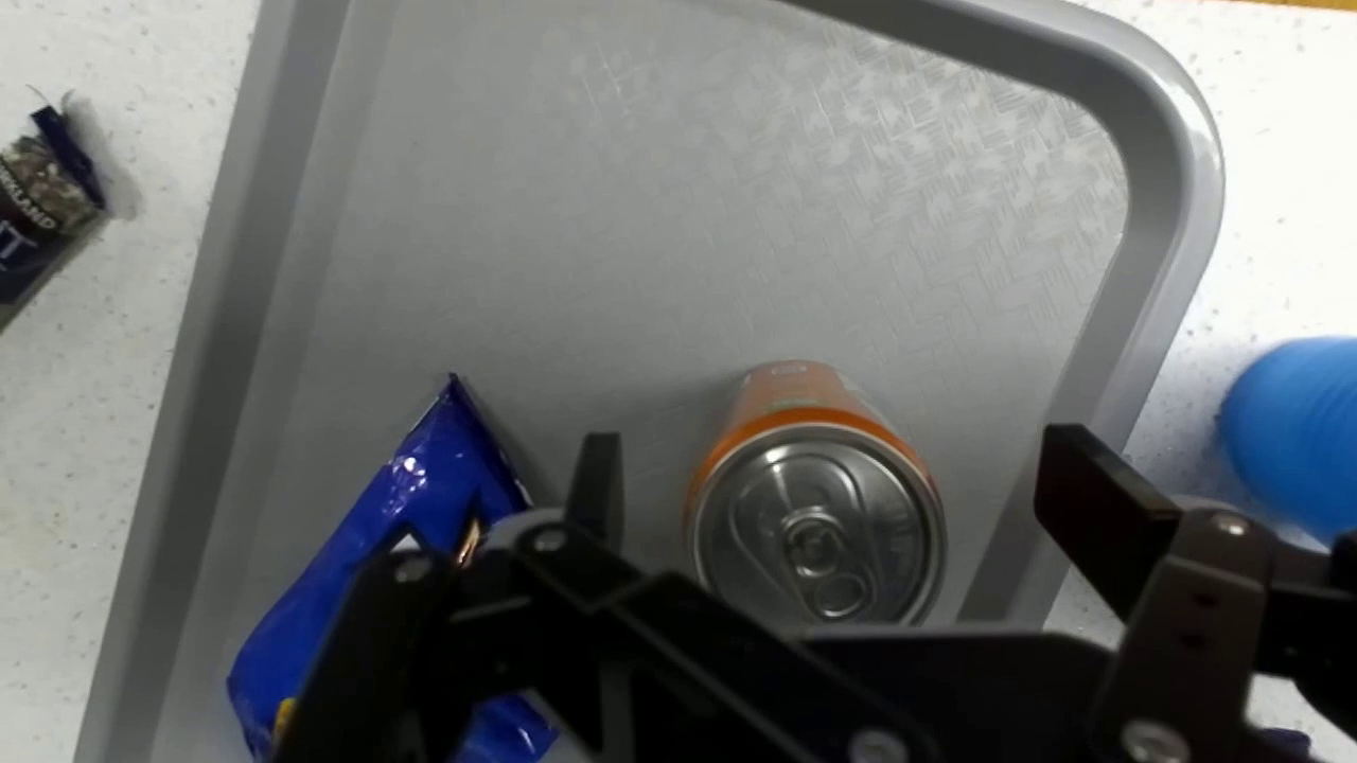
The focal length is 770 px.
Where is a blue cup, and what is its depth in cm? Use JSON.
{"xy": [1298, 435], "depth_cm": 21.1}
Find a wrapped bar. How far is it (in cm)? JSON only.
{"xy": [36, 201], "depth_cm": 26.8}
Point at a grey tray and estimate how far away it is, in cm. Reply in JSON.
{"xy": [690, 234], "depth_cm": 25.9}
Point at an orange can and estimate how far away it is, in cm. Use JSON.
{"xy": [816, 509], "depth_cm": 16.0}
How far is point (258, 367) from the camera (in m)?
0.282
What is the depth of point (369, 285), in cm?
27.3
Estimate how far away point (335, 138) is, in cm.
26.8
